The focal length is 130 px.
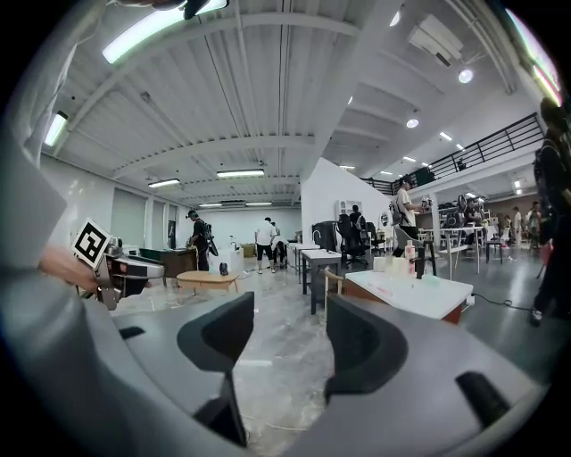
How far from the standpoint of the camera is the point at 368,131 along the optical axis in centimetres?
558.8

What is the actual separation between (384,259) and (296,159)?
10.225 ft

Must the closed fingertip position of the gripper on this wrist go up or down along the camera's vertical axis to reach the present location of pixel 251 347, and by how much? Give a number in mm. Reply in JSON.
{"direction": "down", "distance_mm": 1103}

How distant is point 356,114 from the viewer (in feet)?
15.403

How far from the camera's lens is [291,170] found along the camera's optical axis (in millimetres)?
3760

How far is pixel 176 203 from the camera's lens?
4949mm

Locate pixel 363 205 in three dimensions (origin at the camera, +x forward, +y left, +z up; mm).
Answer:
(4728, -2845, 890)

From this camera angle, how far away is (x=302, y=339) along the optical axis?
115.9 cm

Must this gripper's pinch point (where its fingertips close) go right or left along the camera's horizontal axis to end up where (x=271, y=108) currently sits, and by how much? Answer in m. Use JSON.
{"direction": "left", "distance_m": 0.251}

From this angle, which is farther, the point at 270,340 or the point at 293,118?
the point at 293,118

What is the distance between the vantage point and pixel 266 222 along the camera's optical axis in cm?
366.3

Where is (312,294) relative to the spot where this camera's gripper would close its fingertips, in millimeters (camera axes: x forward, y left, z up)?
(1536, -317, -793)

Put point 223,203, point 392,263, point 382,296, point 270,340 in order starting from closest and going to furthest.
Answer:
point 382,296 < point 392,263 < point 270,340 < point 223,203

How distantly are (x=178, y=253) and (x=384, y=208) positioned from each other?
7062 mm

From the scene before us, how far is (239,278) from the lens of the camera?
3.209 metres

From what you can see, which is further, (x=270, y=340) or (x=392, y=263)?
(x=270, y=340)

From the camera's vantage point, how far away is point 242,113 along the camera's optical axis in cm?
166.3

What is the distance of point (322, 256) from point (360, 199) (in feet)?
13.411

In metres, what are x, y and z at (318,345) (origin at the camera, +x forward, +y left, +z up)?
(1.043, -0.289, -1.123)

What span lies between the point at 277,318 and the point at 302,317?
33.8 cm

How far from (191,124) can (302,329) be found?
3.463 metres

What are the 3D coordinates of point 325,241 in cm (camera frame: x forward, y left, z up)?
(319.3, -87.9, -30.0)

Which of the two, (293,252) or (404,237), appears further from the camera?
(293,252)

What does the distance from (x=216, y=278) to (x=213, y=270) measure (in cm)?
33.0

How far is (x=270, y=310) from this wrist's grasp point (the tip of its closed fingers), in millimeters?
2031

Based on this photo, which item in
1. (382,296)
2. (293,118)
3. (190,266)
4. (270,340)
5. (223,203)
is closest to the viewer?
(382,296)

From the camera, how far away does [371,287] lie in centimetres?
59.5
